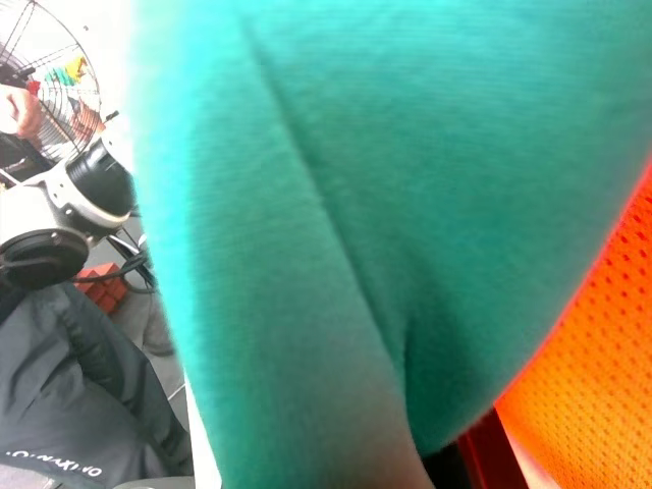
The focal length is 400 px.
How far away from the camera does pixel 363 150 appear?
0.051m

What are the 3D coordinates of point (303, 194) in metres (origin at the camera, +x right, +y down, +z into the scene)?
(-0.002, -0.006, 0.050)

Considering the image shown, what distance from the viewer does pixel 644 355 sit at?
16.2 centimetres

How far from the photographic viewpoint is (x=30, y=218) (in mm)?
284

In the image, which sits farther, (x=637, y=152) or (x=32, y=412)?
(x=32, y=412)

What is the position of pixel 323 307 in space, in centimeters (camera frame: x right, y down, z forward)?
(0.0, 0.8, 5.1)

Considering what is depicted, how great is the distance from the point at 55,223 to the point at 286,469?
0.304 m

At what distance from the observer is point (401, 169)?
0.173ft

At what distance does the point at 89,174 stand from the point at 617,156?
0.312 m

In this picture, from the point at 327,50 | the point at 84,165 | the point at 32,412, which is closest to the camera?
the point at 327,50

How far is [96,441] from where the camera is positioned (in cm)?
63.4

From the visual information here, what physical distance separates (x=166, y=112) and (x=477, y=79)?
0.040 meters

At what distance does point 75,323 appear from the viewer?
74.7 cm

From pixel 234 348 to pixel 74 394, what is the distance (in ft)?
2.435

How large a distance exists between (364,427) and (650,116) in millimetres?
62

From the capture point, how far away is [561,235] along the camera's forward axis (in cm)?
5.8

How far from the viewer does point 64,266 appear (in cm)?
30.0

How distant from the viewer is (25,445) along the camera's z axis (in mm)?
571

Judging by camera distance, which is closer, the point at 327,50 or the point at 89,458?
the point at 327,50

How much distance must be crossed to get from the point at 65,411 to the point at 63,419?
0.47 inches

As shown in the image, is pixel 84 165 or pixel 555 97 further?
pixel 84 165

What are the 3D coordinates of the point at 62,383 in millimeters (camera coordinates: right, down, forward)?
(-412, 223, 634)

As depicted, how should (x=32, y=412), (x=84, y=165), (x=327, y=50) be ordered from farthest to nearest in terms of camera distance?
1. (x=32, y=412)
2. (x=84, y=165)
3. (x=327, y=50)
